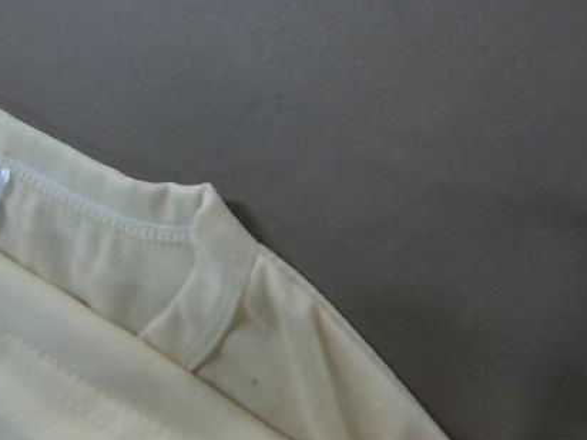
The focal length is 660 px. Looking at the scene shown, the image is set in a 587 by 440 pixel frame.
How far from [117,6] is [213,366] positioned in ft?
0.355

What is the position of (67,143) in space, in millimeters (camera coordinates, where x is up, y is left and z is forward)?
(23, 69, 199)

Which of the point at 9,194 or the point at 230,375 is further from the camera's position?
the point at 9,194

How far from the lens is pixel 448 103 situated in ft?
0.517

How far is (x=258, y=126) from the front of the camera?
176mm

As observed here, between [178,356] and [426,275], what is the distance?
0.230ft

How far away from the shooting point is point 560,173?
0.149m

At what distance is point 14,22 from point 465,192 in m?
0.151

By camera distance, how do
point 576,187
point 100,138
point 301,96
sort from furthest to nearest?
point 100,138 → point 301,96 → point 576,187

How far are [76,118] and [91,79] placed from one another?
1.3 centimetres

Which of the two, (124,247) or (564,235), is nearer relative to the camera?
(564,235)

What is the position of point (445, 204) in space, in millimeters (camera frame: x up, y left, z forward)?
(4, -36, 158)

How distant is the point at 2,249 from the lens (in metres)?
0.205

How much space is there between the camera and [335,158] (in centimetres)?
16.8

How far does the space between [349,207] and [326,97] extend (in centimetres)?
2.9

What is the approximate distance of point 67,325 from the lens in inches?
7.32

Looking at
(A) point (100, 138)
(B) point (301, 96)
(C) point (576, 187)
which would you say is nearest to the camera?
(C) point (576, 187)

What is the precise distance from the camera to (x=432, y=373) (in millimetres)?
160

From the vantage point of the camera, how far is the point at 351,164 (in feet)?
0.547

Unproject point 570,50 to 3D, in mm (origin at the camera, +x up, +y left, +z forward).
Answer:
(39, -63, 147)

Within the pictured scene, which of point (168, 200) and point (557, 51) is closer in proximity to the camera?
point (557, 51)

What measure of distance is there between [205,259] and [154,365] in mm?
32

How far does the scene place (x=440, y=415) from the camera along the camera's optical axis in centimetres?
15.9
